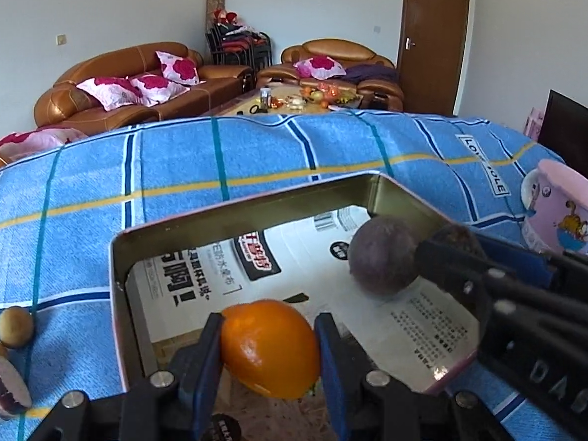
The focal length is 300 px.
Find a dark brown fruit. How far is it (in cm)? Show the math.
Location: (384, 245)
Opposite edges: (383, 215), (383, 296)
Apparent size = 296 - 215 = 81 px
True size ~ 4.7 cm
Depth = focal length * true size / apparent size = 300 * 4.7 / 81 = 17.4 cm
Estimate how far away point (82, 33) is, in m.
1.738
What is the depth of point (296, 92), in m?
1.865
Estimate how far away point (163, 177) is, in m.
0.231
